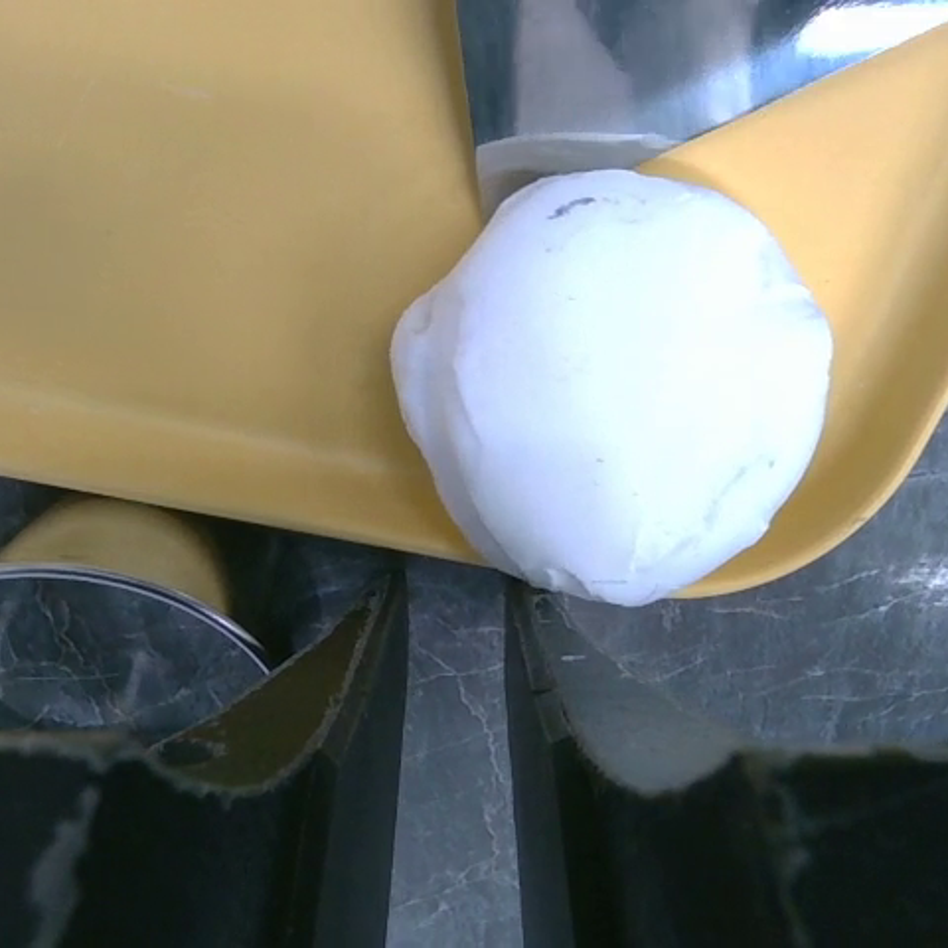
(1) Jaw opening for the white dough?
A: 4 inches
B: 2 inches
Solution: B
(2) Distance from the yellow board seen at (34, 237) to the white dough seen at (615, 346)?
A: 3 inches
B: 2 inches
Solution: A
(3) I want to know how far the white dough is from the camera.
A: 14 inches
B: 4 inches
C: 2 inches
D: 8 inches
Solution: B
